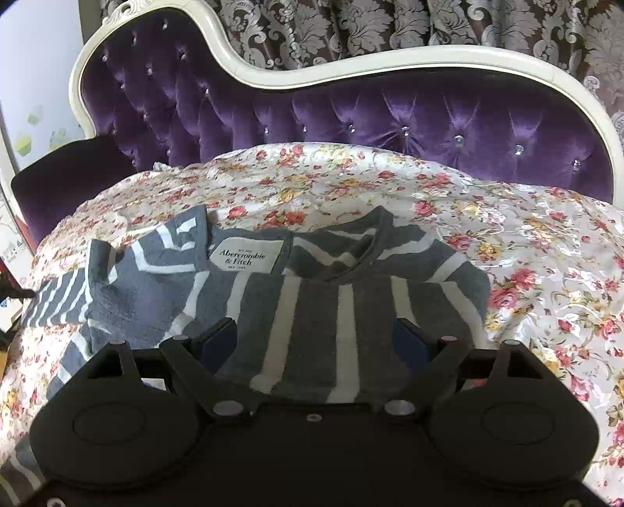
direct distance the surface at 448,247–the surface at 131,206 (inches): 20.3
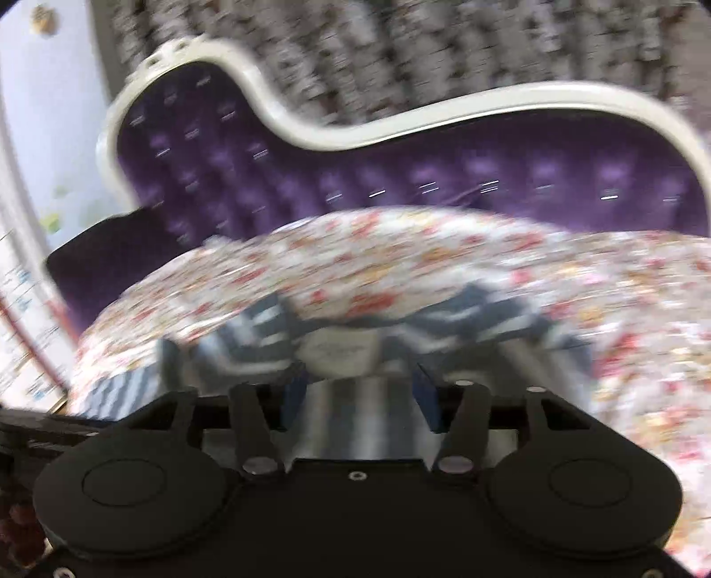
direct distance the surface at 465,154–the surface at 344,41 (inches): 11.3
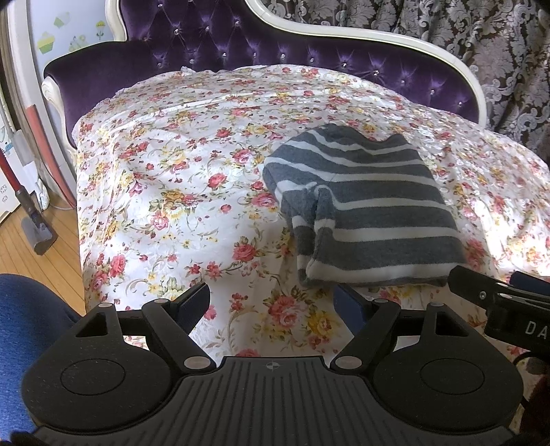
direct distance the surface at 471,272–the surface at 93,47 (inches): 35.6
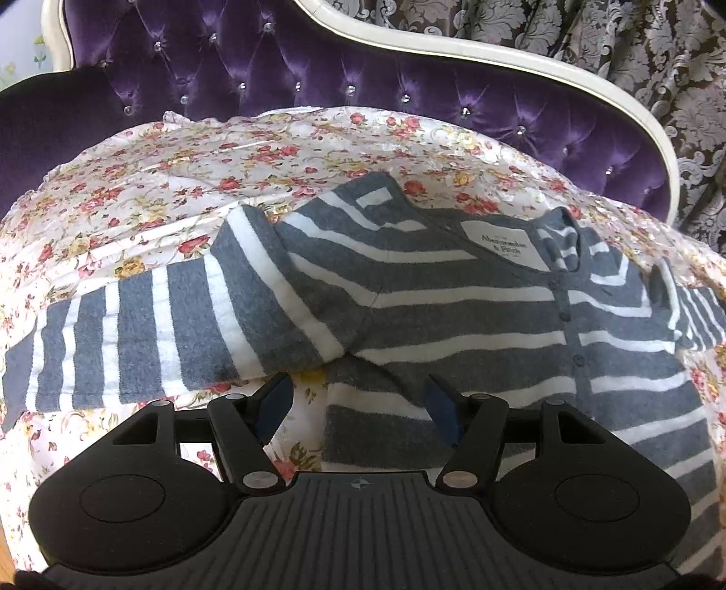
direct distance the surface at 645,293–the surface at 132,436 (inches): 16.9
